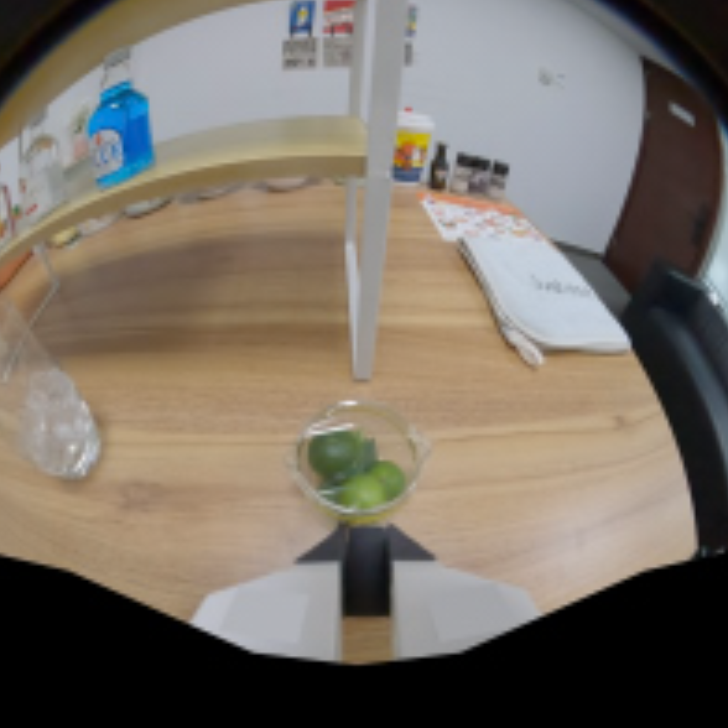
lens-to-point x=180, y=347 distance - 25 cm
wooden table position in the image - x=221, y=310
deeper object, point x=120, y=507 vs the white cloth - the white cloth
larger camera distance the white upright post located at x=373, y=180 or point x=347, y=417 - point x=347, y=417
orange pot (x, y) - no orange pot visible
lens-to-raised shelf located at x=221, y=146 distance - 14 cm
